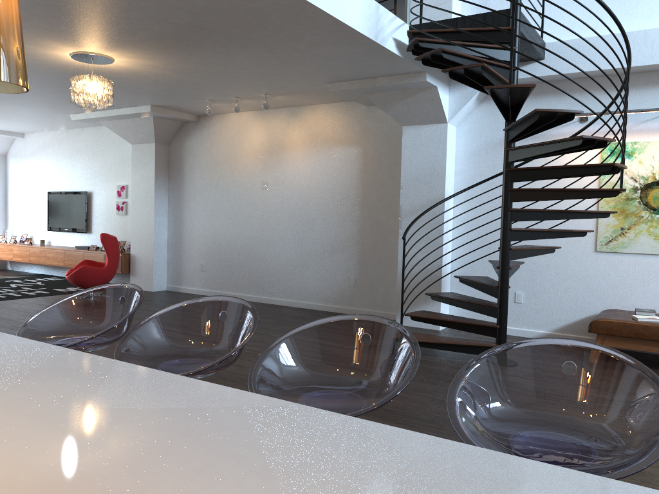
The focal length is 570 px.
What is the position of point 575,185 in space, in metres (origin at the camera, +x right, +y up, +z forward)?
(2.78, 0.70, 6.46)

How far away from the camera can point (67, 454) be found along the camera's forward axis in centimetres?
112

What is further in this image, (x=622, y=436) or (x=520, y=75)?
(x=520, y=75)

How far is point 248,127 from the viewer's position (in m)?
8.99

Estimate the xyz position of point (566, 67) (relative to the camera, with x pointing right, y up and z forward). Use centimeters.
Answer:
(258, 195, 620)

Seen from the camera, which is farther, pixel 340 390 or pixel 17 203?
pixel 17 203

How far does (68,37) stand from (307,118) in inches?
144

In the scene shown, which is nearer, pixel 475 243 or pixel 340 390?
pixel 340 390

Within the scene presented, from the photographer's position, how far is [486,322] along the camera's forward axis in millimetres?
5588

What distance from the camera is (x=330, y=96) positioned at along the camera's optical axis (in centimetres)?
772

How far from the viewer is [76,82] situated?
596cm

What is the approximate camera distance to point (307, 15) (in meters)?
4.66

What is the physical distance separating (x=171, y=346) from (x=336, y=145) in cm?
621

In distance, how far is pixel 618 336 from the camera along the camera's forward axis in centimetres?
550

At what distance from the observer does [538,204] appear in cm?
668

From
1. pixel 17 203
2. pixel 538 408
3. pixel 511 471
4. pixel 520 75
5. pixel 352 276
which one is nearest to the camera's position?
pixel 511 471

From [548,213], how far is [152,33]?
4.05 meters

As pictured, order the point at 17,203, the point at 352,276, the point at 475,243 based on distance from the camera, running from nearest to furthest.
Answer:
the point at 475,243 → the point at 352,276 → the point at 17,203

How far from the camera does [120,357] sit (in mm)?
2021

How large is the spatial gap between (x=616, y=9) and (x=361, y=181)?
3.59 m

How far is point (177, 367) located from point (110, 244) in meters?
7.43

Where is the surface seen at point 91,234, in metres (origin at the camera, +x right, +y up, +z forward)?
(-4.66, 0.25, 11.16)

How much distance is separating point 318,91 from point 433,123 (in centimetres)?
156
